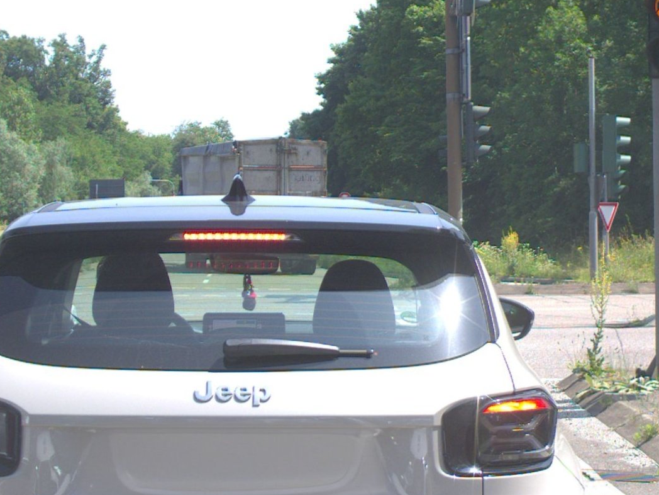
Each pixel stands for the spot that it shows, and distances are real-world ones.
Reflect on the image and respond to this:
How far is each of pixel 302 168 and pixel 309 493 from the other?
55.6 metres

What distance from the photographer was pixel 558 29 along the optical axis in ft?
230

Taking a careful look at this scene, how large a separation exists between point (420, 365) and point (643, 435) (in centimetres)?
972

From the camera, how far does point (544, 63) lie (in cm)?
6825

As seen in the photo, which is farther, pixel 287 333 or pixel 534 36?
pixel 534 36

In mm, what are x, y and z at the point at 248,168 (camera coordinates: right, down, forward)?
(-2321, -2266, 62072)

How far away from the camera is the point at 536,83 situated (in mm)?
68134

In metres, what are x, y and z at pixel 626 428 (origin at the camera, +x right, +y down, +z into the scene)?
(2.08, 1.25, 15.08)

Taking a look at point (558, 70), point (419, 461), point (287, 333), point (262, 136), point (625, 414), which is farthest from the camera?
point (558, 70)

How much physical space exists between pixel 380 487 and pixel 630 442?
9468mm

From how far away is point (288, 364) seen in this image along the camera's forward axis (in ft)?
24.1

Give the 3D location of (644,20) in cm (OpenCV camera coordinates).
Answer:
(936, -669, 6405)

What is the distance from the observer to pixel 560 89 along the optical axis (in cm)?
6797

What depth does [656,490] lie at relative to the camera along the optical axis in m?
11.8

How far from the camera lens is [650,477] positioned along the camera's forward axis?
12.5m

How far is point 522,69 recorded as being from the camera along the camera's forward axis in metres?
72.7

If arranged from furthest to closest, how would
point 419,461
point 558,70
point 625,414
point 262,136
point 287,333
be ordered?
1. point 558,70
2. point 262,136
3. point 625,414
4. point 287,333
5. point 419,461

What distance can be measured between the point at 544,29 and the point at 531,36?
142 centimetres

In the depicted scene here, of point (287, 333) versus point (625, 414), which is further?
point (625, 414)

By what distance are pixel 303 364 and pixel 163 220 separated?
1.94 metres

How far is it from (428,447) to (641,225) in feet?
204

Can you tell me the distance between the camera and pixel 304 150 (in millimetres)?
60567
